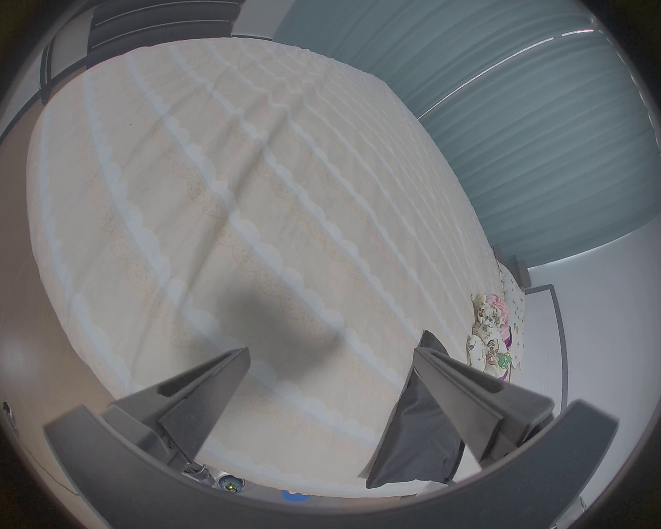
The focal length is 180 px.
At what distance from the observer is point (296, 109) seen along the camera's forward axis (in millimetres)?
222

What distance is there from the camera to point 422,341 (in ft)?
0.805

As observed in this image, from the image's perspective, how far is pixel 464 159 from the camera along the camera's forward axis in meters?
1.053

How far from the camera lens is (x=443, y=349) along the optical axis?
0.832 ft

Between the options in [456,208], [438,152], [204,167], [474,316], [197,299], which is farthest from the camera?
[438,152]

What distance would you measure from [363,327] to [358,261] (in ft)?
0.249

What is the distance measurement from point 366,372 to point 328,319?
0.077m

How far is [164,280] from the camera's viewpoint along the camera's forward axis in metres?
0.096

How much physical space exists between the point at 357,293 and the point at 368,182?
0.181 meters

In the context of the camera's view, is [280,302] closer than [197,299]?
No

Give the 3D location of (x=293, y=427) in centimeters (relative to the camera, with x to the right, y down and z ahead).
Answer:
(-3.1, 13.9, 11.8)

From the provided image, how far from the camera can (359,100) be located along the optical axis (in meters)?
0.387

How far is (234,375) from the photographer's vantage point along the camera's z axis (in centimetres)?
7.7

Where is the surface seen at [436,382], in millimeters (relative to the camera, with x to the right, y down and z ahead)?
(49, 54, 65)

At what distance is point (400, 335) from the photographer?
22.2 cm

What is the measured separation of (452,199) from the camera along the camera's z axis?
0.606 meters

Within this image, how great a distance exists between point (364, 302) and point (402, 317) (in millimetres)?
77

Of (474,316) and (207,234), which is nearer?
(207,234)

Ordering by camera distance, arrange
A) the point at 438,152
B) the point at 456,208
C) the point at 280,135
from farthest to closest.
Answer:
1. the point at 438,152
2. the point at 456,208
3. the point at 280,135

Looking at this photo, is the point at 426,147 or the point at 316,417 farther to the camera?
the point at 426,147

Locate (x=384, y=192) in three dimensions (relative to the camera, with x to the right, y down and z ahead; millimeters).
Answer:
(96, -125, 289)

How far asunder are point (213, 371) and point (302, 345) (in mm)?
91

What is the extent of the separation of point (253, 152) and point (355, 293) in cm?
19.1
